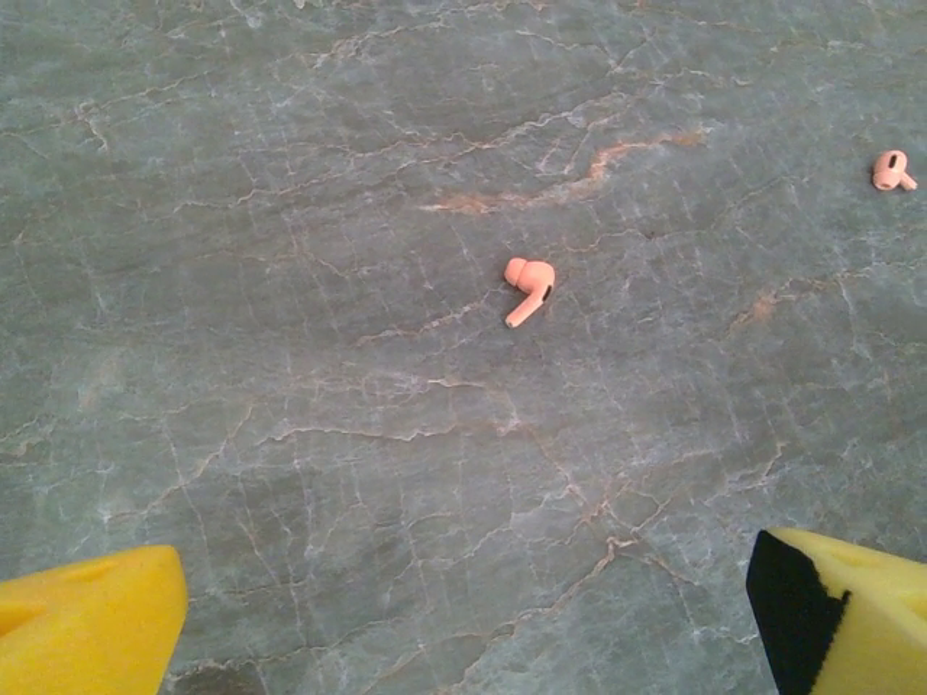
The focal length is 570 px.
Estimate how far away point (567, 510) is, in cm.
23.9
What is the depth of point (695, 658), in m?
0.239
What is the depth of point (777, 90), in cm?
34.3
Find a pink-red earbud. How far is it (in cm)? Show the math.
Position in the image: (890, 167)
Edge pixels: (894, 151), (894, 187)
Apparent size = 187 - 151 = 36 px
Real size ~ 2.2 cm
Depth = focal length * real size / apparent size = 570 * 2.2 / 36 = 34.8 cm
